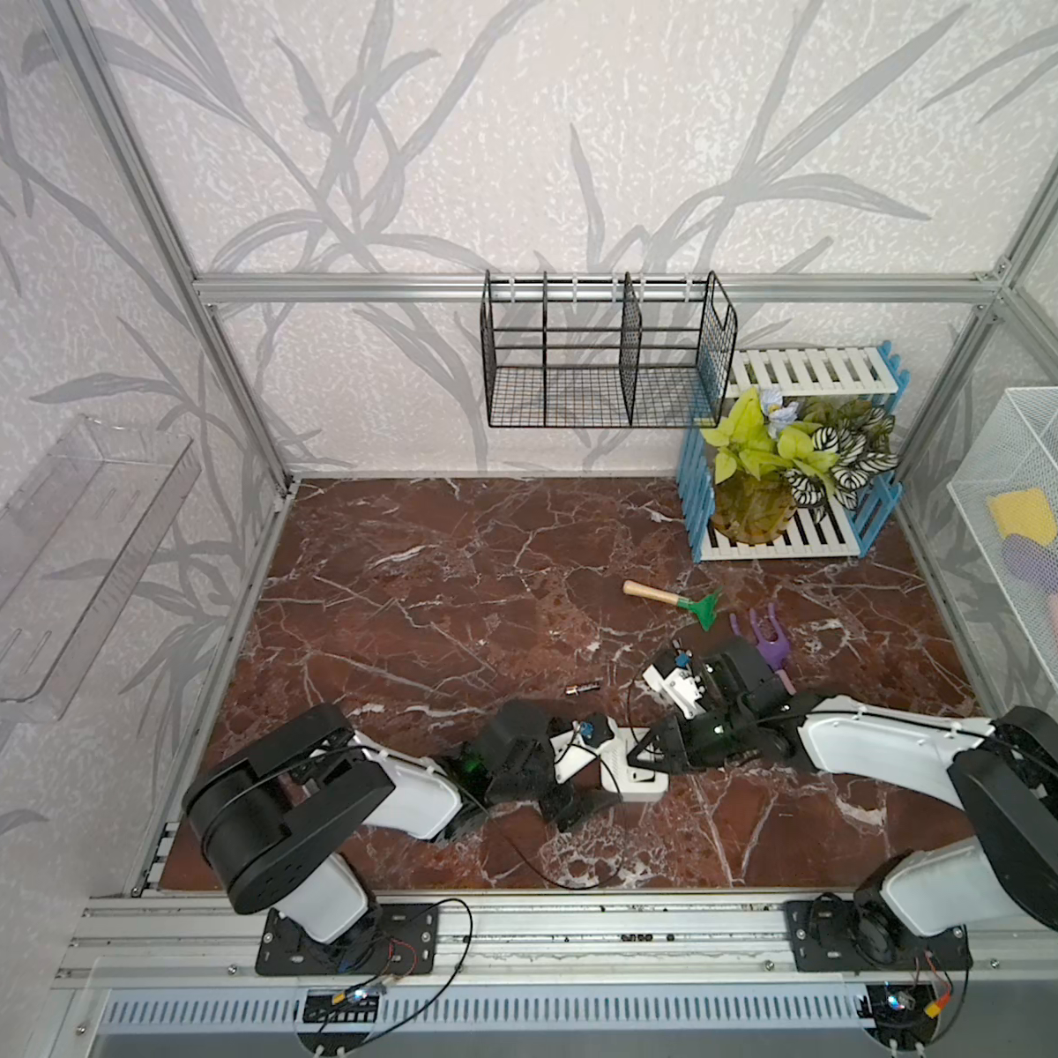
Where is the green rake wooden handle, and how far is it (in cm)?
(704, 607), 104.4 cm
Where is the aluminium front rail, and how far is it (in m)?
(487, 938), 0.766 m
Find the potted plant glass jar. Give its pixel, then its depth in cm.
(782, 459), 91.7 cm
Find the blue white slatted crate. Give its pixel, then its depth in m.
(845, 526), 1.138 m
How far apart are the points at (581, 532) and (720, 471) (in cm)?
31.9
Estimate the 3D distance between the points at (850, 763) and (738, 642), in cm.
17.8
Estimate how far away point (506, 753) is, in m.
0.698
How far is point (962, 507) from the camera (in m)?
0.904
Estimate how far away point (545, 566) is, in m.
1.103
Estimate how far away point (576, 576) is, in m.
1.089
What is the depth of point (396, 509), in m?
1.184
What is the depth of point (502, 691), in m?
0.956
